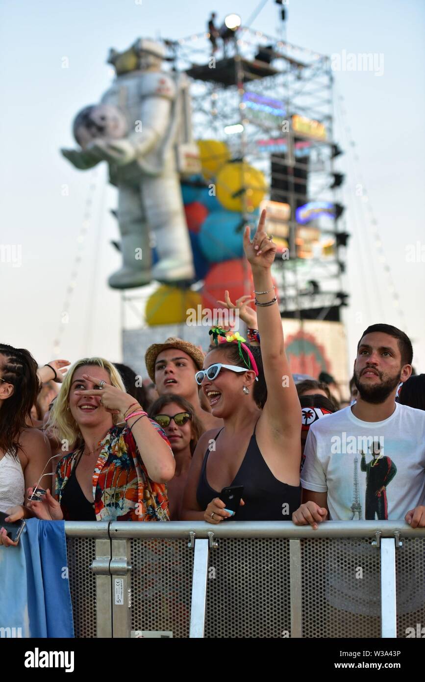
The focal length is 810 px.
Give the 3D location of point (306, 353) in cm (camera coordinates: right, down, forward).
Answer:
(290, 39, 2497)

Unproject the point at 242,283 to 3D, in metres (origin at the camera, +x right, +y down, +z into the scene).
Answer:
(0.84, -1.58, 22.38)

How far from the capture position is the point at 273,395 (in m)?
3.26

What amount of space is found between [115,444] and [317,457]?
0.85m

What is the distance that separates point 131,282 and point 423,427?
20182mm

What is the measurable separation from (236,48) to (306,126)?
431cm

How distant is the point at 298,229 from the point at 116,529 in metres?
24.1

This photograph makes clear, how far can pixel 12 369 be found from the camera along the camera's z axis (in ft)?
12.9

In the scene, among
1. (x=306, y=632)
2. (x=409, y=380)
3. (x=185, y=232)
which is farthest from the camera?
(x=185, y=232)

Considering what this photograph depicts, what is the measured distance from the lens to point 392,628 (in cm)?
285

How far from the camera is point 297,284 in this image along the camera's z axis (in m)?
27.0

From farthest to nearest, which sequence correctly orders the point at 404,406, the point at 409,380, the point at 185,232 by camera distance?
the point at 185,232 → the point at 409,380 → the point at 404,406

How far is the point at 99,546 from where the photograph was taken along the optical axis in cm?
309

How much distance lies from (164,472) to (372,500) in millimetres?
849

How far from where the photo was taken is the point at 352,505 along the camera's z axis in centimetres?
328

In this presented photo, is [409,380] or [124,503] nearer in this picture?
[124,503]

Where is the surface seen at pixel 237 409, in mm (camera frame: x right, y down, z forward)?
(109, 299, 3529)

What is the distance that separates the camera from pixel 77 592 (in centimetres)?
315

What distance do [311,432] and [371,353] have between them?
0.44 meters

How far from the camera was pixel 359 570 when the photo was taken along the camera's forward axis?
2.99 meters

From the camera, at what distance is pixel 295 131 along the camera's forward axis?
2619 cm

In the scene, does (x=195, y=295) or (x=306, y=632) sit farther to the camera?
(x=195, y=295)

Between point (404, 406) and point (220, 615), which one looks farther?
point (404, 406)
